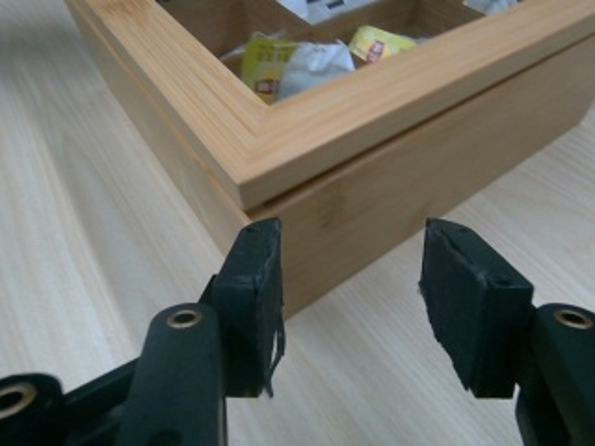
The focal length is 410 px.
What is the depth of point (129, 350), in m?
0.172
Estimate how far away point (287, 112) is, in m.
0.121
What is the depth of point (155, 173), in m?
0.235
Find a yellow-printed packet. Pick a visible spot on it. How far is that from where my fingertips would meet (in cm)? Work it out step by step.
Where the fingertips would meet: at (349, 246), depth ≈ 11.2 cm
Yellow-printed packet: at (266, 52), depth ≈ 16.7 cm
Forward = object depth − fingertip depth = 16.7 − 11.2 = 5.5 cm
Right of the fingertips ≈ -3.0 cm
Down from the fingertips ≈ -7.7 cm
Distance = √(forward² + right² + down²) = √(5.5² + (-3.0)² + (-7.7)²) = 9.9 cm
